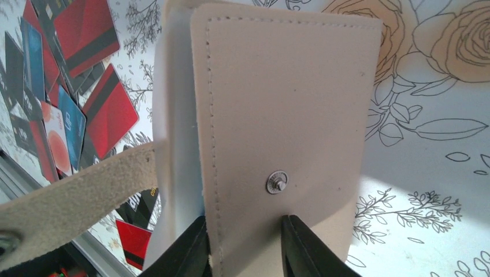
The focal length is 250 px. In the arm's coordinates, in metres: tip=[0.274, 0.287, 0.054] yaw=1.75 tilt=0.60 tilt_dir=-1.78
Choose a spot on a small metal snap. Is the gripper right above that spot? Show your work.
Small metal snap: pixel (276, 184)
Where the gripper would land: (251, 228)
Gap right in the image: about 0.011 m
Gap up in the image: about 0.020 m
Image right, in the arm's axes = (cos(yaw), sin(yaw)) = (cos(1.75), sin(1.75)) = (-0.178, 0.984)
Image up, in the arm's axes = (-sin(yaw), cos(yaw)) = (-0.984, -0.178)
Move = gap right * image right + gap up * image up = 0.011 * (-0.178, 0.984) + 0.020 * (-0.984, -0.178) = (-0.022, 0.007) m
New position = tip + move = (0.274, 0.287) + (-0.022, 0.007) = (0.252, 0.294) m
Length of the move = sqrt((-0.022)^2 + 0.007^2) = 0.023 m
Lined up (within 0.02 m)? 0.023 >= 0.02, so no
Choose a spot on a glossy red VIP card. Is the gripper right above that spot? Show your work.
Glossy red VIP card: pixel (84, 25)
Where the gripper would land: (251, 228)
Gap right in the image: about -0.192 m
Gap up in the image: about 0.105 m
Image right, in the arm's axes = (cos(yaw), sin(yaw)) = (cos(1.75), sin(1.75)) = (-0.178, 0.984)
Image up, in the arm's axes = (-sin(yaw), cos(yaw)) = (-0.984, -0.178)
Move = gap right * image right + gap up * image up = -0.192 * (-0.178, 0.984) + 0.105 * (-0.984, -0.178) = (-0.069, -0.208) m
New position = tip + move = (0.274, 0.287) + (-0.069, -0.208) = (0.205, 0.079) m
Length of the move = sqrt((-0.069)^2 + (-0.208)^2) = 0.219 m
Lined up (within 0.02 m)? 0.219 >= 0.02, so no
